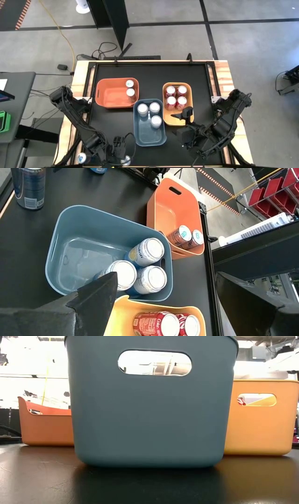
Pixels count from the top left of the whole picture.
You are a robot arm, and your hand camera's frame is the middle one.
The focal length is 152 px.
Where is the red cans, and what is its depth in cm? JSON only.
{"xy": [169, 324], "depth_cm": 33.4}
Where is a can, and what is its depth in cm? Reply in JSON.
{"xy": [28, 184], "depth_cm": 29.7}
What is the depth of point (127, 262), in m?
0.327
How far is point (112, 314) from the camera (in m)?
0.389
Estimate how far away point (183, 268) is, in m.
0.609
